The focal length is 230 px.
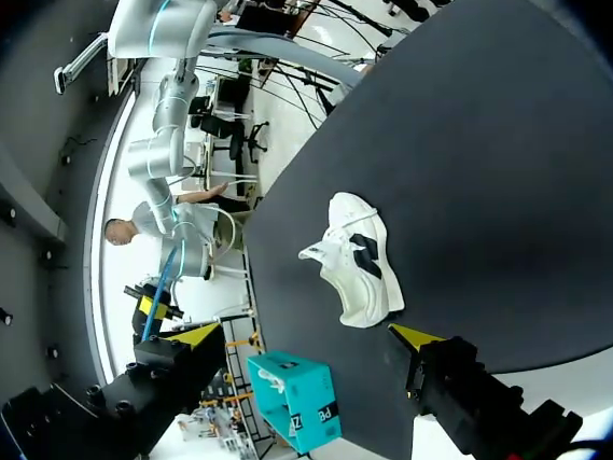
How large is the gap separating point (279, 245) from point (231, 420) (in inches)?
120.85

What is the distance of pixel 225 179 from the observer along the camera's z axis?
364.3cm

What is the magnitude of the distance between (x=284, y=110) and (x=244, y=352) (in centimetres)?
349.1

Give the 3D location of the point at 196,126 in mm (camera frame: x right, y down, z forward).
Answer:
(-1654, -1590, 2912)

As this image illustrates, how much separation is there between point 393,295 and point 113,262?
373.1 cm

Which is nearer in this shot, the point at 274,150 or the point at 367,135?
the point at 367,135

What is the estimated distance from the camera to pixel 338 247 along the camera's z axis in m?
0.41

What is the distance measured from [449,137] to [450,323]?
317mm

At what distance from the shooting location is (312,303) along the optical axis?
2.209 feet

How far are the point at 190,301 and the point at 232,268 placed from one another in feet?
2.67

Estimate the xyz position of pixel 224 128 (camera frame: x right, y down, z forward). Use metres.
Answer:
(-1.113, -1.400, 2.763)

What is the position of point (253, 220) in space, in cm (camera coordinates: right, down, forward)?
(-26.7, -5.0, 113.4)

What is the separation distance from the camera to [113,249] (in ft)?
8.33

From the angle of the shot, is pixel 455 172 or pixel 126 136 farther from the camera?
pixel 126 136

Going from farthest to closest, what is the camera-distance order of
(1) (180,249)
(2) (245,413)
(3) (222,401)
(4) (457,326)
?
(2) (245,413), (3) (222,401), (1) (180,249), (4) (457,326)

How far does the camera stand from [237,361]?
294.2 cm

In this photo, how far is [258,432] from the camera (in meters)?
2.57

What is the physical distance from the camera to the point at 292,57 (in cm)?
73.2

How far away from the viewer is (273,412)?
0.74 metres

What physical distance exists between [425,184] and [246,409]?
3.88 meters

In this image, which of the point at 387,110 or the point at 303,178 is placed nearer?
the point at 387,110

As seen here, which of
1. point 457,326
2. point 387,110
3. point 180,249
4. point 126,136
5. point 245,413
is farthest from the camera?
point 126,136

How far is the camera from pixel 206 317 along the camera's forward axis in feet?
9.59
